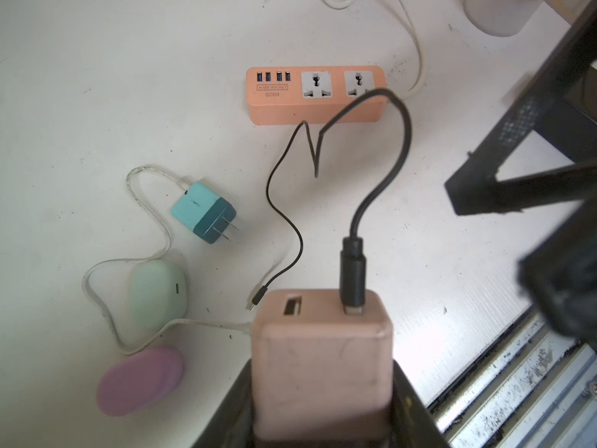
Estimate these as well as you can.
(1) Seen from the camera, in which direction would pushing the pinkish-beige cube-shaped plastic USB charger at pixel [322, 351] sideways first bring it nearer to the pink charger at pixel [144, 377]: right or left?
Solution: left
(2) Sweeping the gripper from the image's right edge toward its left edge, which object does it meet first, the pink charger at pixel [144, 377] or the pinkish-beige cube-shaped plastic USB charger at pixel [322, 351]?
Solution: the pinkish-beige cube-shaped plastic USB charger
